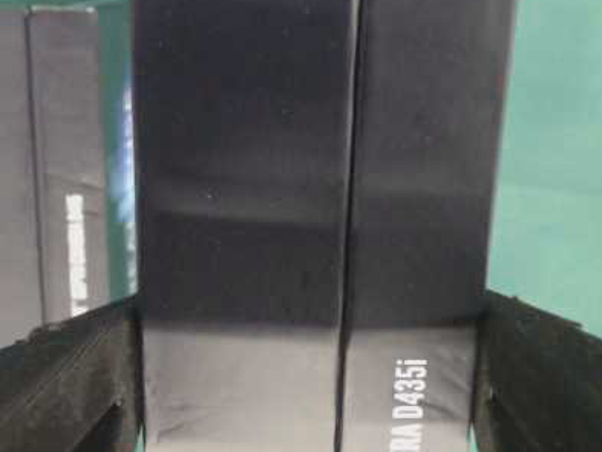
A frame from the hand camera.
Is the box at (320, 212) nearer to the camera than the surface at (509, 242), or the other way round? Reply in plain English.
It looks like the box at (320, 212) is nearer.
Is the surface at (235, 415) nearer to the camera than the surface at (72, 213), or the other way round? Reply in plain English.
It looks like the surface at (235, 415) is nearer.
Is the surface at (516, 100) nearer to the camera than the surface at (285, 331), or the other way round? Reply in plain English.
It looks like the surface at (285, 331) is nearer.
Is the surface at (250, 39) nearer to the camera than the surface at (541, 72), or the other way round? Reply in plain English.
It looks like the surface at (250, 39) is nearer.
